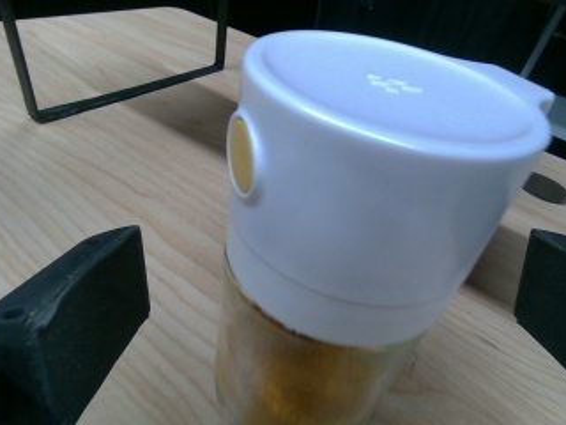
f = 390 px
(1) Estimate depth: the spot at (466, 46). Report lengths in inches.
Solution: 59.0 inches
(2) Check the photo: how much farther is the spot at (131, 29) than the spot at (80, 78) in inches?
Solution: 4.3 inches
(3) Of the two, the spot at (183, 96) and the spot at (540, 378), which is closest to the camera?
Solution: the spot at (540, 378)
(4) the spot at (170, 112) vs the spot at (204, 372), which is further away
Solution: the spot at (170, 112)
